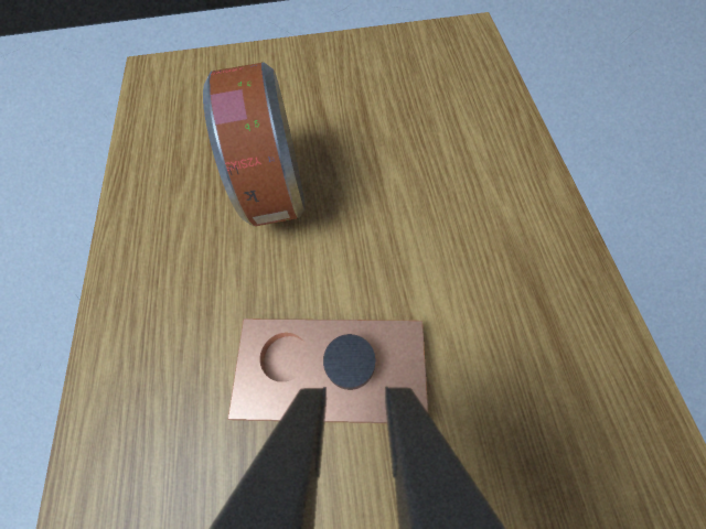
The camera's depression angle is 65 deg.
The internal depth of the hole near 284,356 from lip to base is 9 mm.
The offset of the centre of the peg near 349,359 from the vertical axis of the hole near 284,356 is 35 mm.
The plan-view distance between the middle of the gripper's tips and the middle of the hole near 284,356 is 46 mm.
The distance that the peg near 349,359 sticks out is 11 mm.
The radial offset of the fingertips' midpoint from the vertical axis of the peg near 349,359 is 21 mm.
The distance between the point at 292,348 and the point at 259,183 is 89 mm.
